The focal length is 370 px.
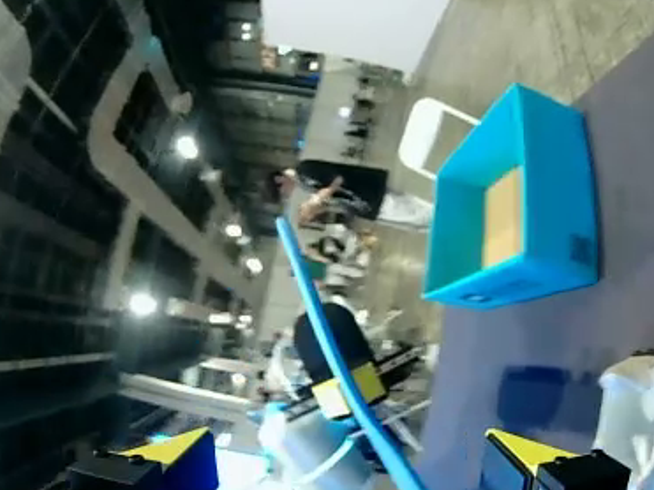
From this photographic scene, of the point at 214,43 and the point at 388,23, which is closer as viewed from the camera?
the point at 388,23

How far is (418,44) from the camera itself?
527.8 cm

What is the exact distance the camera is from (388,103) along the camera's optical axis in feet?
22.23

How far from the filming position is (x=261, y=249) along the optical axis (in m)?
7.69

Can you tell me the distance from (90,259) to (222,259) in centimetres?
296.8

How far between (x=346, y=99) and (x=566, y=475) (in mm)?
7340

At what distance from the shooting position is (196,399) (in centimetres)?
578.5

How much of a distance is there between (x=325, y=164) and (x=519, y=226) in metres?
2.03

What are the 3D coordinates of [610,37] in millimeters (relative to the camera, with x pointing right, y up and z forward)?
(1334, 1101, 1210)

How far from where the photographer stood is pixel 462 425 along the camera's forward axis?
699 mm

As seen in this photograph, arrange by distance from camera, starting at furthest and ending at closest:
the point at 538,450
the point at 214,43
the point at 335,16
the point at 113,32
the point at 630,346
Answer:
the point at 214,43
the point at 335,16
the point at 113,32
the point at 630,346
the point at 538,450

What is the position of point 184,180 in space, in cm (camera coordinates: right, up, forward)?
(-296.7, 140.9, 730.0)

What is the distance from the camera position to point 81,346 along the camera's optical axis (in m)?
5.11

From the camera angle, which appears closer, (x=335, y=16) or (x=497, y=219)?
(x=497, y=219)

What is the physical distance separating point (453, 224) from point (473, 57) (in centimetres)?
322.8

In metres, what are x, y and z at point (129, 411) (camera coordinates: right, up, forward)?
(-3.944, -3.078, 5.985)

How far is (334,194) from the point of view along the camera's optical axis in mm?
2530

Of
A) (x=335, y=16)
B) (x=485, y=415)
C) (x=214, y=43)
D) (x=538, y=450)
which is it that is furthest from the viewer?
(x=214, y=43)

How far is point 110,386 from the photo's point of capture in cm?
569.7

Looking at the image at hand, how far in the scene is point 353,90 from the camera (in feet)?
22.14

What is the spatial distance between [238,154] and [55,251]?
4.66m

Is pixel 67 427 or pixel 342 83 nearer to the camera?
pixel 67 427

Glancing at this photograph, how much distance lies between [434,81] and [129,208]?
210.48 inches
